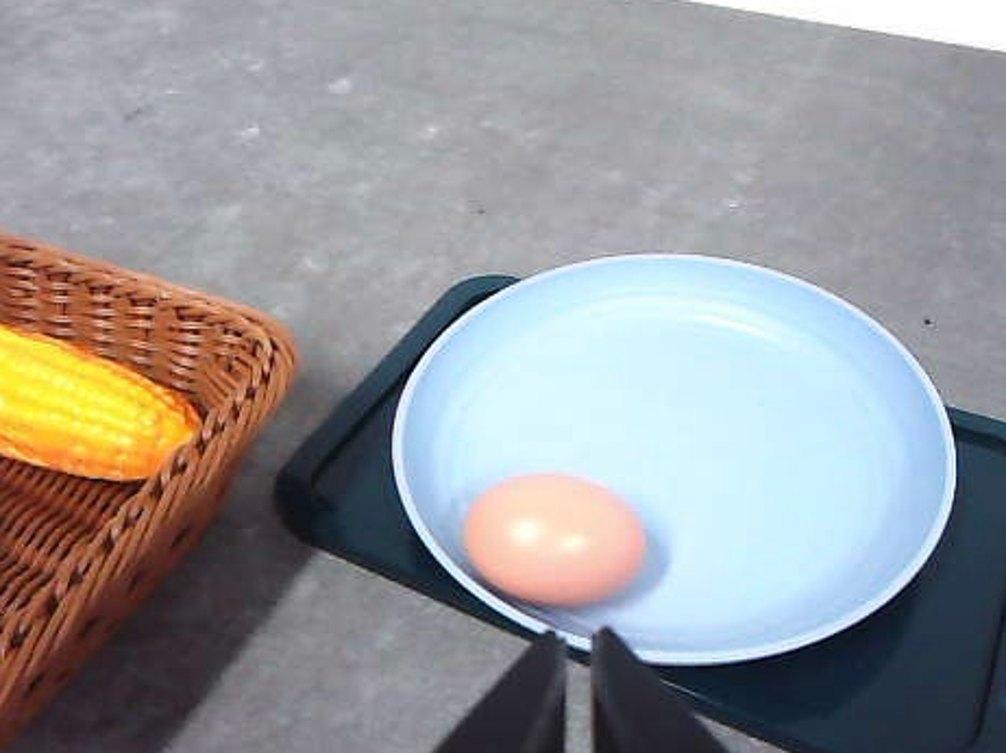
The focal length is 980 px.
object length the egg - 2 inches.
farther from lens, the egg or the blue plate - The blue plate.
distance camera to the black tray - 13 inches.
